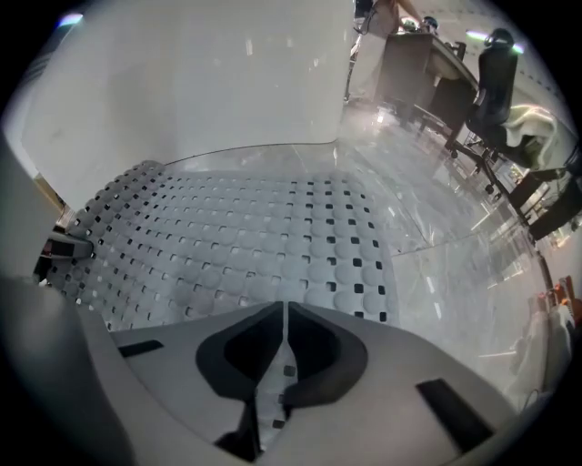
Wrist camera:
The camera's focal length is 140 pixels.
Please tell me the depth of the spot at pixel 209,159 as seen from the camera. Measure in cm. 29.1 centimetres.
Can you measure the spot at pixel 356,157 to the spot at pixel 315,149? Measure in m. 0.108 metres.
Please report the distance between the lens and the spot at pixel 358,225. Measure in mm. 166 millimetres.
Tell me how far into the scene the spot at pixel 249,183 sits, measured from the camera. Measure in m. 0.222 metres.
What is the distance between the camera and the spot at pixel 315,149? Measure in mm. 308 millimetres.
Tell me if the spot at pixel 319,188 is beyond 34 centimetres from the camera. No.
